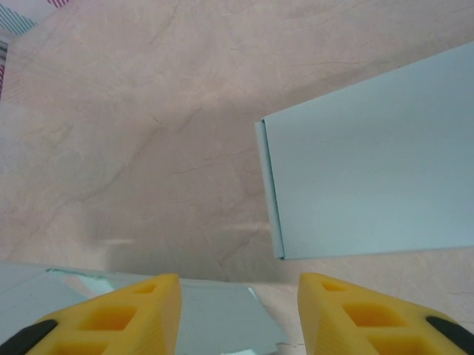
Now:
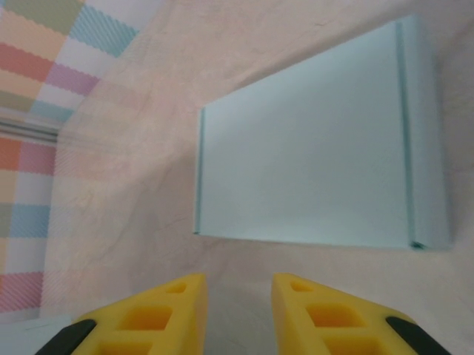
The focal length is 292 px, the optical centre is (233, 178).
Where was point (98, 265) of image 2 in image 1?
[80, 206]
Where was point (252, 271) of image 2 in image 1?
hidden
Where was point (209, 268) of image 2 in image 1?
[251, 216]
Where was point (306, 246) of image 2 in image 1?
hidden
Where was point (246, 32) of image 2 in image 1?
out of view
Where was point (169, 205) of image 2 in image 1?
[197, 148]
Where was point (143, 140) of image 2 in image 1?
[158, 72]
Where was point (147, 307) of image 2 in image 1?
on the gripper
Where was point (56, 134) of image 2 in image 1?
[6, 50]
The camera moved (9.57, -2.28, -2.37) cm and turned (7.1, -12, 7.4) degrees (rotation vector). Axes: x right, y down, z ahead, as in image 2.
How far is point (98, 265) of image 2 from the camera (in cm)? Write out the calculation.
In image 1: (80, 206)
Lens distortion: small
Without the rotation = (80, 206) rotated by (-7.1, 12, -7.4) degrees = (155, 254)
Disparity in x = 155 − 98 = 57 px
Pixels from centre = 155 − 233 = -78 px
Depth = (focal length × move right − pixels from centre × move ahead) ÷ disparity = (292 × 9.57 − (-78) × (-2.37)) ÷ 57 = (2794.44 − 184.86) ÷ 57 = 2609.58 ÷ 57 = 45.8 cm
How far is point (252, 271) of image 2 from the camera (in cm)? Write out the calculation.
In image 1: hidden, so can't triangulate
Depth by eye ≈ 22.5 cm
